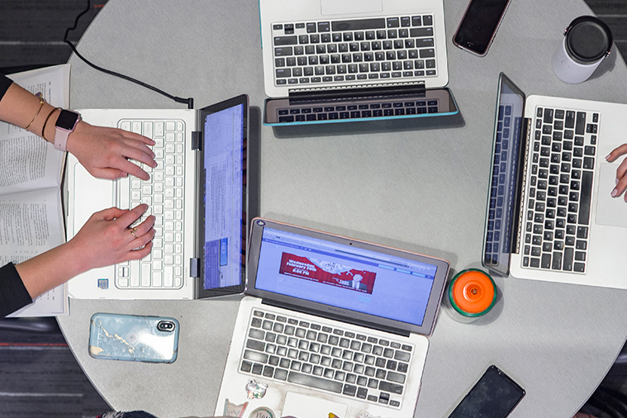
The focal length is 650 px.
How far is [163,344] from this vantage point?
1437 millimetres

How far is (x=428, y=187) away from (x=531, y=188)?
0.22m

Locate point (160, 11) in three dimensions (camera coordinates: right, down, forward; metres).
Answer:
(-0.35, -0.46, 1.49)

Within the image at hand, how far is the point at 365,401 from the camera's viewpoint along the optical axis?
1.41 meters

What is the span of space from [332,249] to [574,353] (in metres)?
0.57

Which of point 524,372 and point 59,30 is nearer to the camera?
point 524,372

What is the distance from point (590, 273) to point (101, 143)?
43.4 inches

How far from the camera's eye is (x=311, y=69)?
143cm

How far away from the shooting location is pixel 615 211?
55.6 inches

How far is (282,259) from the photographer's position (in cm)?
138

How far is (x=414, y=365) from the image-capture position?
140 cm

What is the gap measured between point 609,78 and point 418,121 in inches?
17.3

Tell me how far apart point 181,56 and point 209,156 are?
0.26m

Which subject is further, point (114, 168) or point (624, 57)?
point (624, 57)

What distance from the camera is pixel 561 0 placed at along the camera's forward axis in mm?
1451

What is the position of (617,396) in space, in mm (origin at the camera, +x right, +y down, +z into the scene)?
(896, 553, 1945)

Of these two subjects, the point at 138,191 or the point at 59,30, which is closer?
the point at 138,191

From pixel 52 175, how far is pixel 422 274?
0.86 meters

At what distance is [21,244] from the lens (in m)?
1.52

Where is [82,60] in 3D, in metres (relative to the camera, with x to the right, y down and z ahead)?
(-0.53, -0.34, 1.49)

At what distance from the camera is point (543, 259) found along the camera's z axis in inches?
55.4
